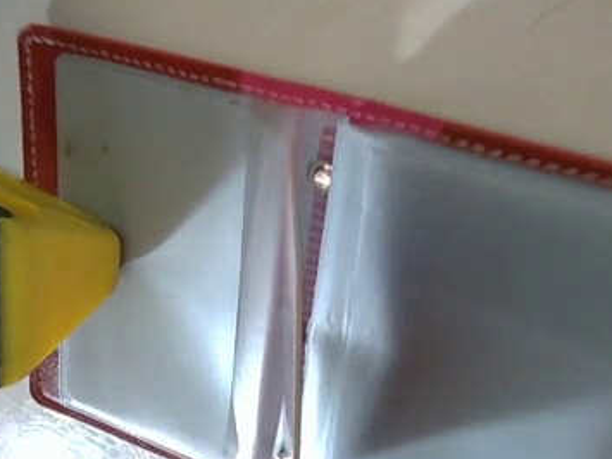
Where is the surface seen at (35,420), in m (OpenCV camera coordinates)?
(-0.088, 0.062, 0.213)

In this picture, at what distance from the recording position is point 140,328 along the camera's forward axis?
16.3cm

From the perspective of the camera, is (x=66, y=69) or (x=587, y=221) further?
(x=66, y=69)

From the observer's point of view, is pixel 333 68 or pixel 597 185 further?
pixel 333 68

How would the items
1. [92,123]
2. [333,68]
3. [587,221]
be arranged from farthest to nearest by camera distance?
[92,123]
[333,68]
[587,221]

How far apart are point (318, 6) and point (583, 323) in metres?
0.071

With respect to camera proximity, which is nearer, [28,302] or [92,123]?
[28,302]

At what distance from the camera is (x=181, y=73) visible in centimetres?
13.9

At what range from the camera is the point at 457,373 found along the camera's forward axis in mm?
123

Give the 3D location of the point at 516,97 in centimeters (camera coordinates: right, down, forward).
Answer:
(3.4, -2.1, 11.3)

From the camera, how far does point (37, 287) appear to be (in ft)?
0.433

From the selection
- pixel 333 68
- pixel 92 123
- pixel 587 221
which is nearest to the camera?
pixel 587 221

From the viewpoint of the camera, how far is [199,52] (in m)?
0.140

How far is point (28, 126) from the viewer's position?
166 mm

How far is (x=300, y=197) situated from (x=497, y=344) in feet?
0.147

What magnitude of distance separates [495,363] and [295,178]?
0.163 feet

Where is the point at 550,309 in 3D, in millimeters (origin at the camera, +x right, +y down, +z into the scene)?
(40, 13, 112)

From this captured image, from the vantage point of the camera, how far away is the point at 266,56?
0.132 m

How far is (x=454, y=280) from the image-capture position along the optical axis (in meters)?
0.119

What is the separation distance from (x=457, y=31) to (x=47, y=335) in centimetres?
9.8

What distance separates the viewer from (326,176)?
0.127 metres

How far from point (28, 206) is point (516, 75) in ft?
0.328

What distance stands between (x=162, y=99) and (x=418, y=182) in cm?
5.6
